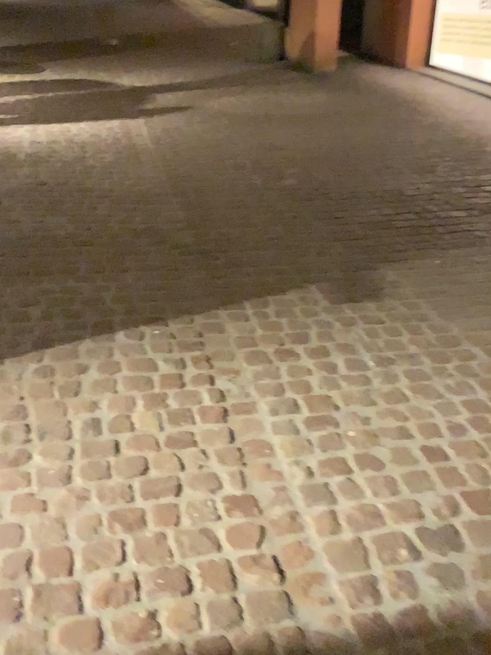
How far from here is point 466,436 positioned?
2319mm

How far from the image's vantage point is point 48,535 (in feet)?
6.20

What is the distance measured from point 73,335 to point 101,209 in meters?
1.45

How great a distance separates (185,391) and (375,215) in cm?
210

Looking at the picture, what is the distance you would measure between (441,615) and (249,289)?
5.83 ft

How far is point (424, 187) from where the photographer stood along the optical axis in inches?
185

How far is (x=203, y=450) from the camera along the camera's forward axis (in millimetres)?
2220

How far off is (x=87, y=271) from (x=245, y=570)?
6.05 ft

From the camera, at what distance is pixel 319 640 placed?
1.65 metres

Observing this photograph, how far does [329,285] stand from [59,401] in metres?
1.37

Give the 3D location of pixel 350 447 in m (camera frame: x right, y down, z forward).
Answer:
(0.32, 0.36, 2.25)

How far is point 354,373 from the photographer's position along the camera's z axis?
2.64 m

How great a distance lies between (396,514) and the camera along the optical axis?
6.56 ft

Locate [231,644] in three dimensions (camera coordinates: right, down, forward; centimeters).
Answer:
(-3, 67, 163)

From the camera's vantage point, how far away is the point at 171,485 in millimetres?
2075

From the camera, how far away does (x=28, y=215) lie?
12.8 ft

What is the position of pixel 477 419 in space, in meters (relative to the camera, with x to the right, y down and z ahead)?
(0.75, 0.30, 2.41)

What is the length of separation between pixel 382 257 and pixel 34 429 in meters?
1.97
